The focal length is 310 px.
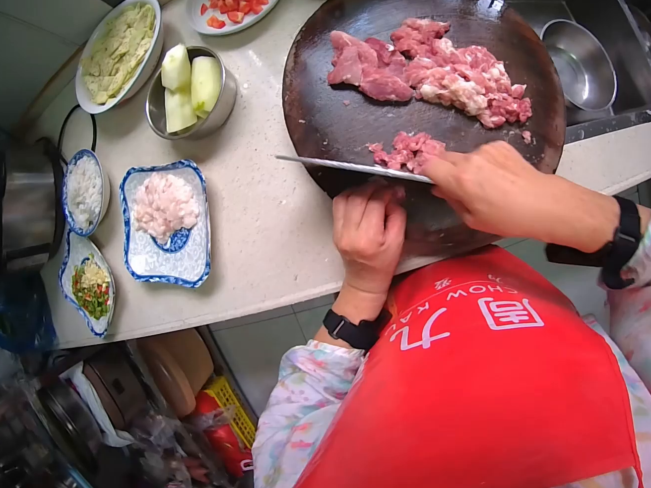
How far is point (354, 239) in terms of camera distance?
0.298 metres

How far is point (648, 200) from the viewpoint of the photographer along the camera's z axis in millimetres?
922

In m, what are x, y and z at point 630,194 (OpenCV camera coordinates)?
(1.720, -0.250, 1.050)

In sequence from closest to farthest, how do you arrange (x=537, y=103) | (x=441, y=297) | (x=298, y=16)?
1. (x=441, y=297)
2. (x=537, y=103)
3. (x=298, y=16)

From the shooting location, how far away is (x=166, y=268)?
445 mm

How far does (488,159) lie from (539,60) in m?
0.266

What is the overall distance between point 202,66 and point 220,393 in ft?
4.621

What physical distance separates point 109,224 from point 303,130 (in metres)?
0.420

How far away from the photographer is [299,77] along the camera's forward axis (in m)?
0.340

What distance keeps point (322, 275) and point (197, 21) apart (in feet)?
1.493

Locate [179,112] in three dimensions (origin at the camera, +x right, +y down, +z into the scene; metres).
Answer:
(-0.216, -0.181, 0.372)

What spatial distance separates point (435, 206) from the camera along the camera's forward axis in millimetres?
332

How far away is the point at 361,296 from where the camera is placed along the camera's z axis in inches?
13.47

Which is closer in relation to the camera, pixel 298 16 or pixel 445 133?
pixel 445 133

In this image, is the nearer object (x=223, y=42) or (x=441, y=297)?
(x=441, y=297)

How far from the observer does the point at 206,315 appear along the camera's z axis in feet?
1.503

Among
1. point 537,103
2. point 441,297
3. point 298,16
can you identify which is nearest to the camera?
point 441,297

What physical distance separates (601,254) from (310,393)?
12.58 inches

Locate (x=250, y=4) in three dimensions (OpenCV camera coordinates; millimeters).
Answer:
(-130, -355, 345)

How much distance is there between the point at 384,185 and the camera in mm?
324

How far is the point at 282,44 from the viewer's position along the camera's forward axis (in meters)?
0.378

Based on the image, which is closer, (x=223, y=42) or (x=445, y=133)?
(x=445, y=133)

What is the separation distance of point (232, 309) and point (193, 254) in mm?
101
